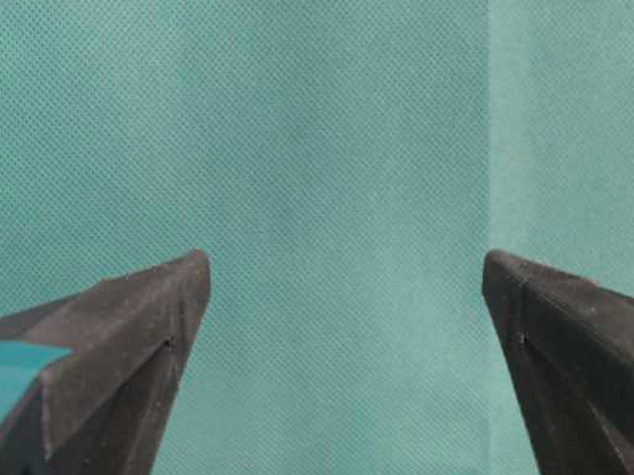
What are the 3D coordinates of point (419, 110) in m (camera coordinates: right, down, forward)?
(0.029, -0.035, 0.217)

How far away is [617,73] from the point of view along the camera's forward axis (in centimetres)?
21.8

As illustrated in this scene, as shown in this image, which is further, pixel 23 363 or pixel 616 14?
pixel 616 14

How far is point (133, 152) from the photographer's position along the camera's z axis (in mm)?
215

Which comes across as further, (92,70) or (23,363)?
(92,70)

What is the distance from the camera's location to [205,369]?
22.2 centimetres

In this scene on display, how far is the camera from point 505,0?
214 millimetres

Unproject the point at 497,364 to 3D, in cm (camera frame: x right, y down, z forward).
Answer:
(5.3, 3.7, 22.6)

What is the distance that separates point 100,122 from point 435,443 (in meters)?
0.133

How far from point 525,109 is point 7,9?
0.473 feet

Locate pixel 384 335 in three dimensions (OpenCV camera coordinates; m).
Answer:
(0.019, 0.028, 0.224)

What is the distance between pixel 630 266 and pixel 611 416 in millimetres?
137

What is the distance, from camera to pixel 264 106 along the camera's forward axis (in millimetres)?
215

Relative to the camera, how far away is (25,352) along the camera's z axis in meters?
0.102

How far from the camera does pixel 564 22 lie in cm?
21.6

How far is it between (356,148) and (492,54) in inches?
1.82

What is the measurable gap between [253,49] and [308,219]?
4.9 cm

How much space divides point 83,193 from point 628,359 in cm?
16.0

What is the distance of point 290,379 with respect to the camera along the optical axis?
0.224 m

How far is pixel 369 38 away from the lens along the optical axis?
0.214 metres
